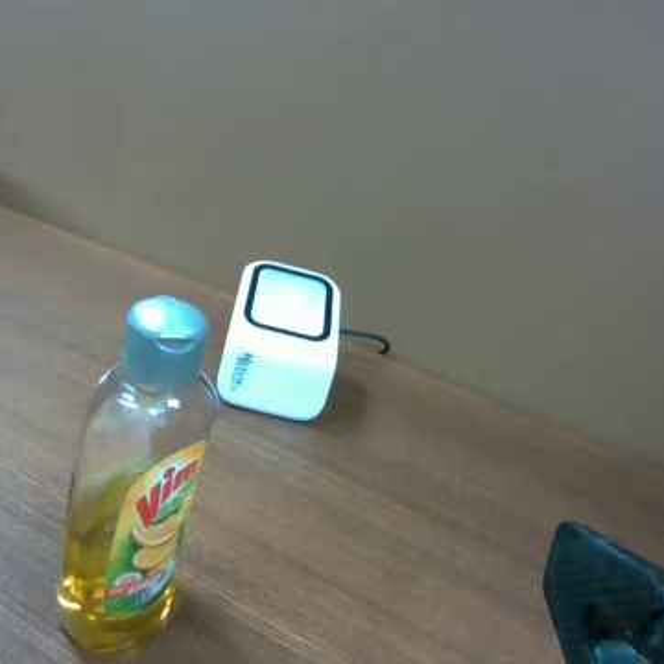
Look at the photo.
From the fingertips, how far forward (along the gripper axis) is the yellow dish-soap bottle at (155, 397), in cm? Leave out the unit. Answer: 12.3
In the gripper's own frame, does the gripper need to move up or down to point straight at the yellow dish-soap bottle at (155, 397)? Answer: down
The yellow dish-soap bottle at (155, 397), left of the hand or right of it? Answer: left
